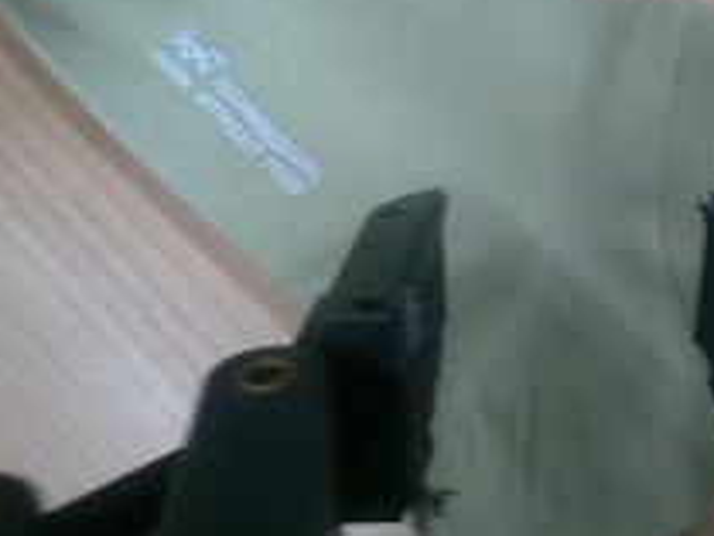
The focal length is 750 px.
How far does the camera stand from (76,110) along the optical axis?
15.7 cm

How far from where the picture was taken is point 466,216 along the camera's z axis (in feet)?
0.351

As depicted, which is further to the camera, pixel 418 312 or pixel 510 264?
pixel 510 264

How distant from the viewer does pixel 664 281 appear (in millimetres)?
94

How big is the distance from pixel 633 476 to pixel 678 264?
2.8 centimetres

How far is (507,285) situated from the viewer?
0.101 metres

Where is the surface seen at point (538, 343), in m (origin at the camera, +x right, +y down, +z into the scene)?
(0.024, 0.010, 0.098)

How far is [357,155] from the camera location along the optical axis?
0.386 feet

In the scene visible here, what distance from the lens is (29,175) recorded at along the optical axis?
0.155 m

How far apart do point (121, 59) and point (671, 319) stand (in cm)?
10.2

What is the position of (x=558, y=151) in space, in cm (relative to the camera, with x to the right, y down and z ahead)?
(2.9, -1.7, 10.4)

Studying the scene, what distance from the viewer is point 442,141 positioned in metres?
0.114

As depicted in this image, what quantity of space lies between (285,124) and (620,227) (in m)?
0.057

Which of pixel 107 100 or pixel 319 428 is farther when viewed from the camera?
pixel 107 100

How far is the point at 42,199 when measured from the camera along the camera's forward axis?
0.154m

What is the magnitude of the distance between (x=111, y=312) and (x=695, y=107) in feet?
0.349

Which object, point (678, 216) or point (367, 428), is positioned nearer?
point (367, 428)

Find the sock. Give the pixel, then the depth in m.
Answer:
(462, 69), 0.117 m
